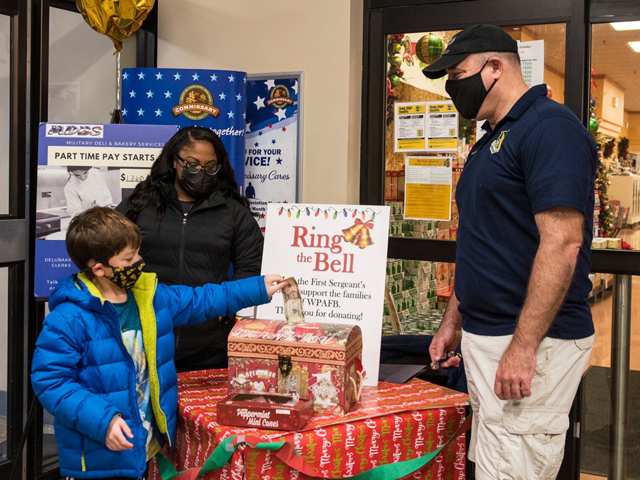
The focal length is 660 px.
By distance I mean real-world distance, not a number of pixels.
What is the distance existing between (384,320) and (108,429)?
1.89m

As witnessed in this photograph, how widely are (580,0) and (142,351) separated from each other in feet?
7.34

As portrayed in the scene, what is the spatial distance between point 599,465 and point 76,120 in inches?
117

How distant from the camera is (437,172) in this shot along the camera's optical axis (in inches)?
121

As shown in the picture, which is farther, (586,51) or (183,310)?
(586,51)

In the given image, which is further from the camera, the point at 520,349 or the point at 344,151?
the point at 344,151

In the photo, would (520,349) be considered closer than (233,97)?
Yes

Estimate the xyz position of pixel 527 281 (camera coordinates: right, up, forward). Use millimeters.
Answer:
(527, -106, 1684)

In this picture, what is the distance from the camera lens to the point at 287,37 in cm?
326

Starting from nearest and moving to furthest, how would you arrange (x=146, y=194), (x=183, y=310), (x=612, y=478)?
(x=183, y=310) < (x=146, y=194) < (x=612, y=478)

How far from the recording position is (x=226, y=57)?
3413 mm

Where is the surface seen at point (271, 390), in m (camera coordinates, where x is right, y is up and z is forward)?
(-0.14, -0.43, 1.88)

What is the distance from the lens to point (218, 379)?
2.25 m

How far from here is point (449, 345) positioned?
7.08 feet

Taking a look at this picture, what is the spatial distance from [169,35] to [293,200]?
3.79ft

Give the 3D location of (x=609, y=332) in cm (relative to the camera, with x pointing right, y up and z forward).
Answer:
(125, -40, 287)

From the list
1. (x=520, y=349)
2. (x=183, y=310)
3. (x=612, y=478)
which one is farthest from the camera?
(x=612, y=478)

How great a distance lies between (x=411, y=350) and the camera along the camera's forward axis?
2684 mm

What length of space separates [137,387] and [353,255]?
2.76 feet

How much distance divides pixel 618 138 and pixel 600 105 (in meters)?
0.16

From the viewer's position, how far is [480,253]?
1.75 metres

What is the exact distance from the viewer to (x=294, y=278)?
7.01 ft

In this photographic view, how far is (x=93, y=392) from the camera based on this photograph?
1.71 metres
